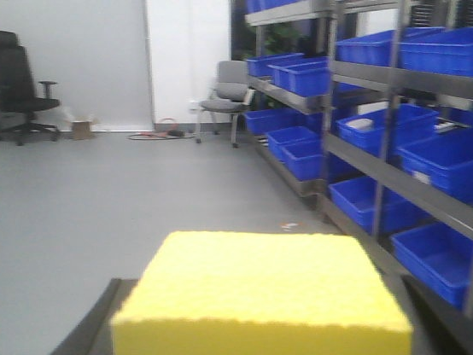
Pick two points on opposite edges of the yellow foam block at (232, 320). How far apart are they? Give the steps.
Physical size ≈ 4.9 cm
Endpoints: (112, 320), (407, 320)
Apparent size = 407 − 112 = 295 px
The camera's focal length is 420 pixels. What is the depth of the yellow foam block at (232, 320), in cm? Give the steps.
Distance = focal length × physical size ÷ apparent size = 420 × 4.9 ÷ 295 = 7.0 cm
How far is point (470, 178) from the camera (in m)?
1.525
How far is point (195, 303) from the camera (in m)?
0.074
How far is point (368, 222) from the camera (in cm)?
221.7
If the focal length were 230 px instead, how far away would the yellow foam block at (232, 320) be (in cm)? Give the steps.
Distance = focal length × physical size ÷ apparent size = 230 × 4.9 ÷ 295 = 3.8 cm
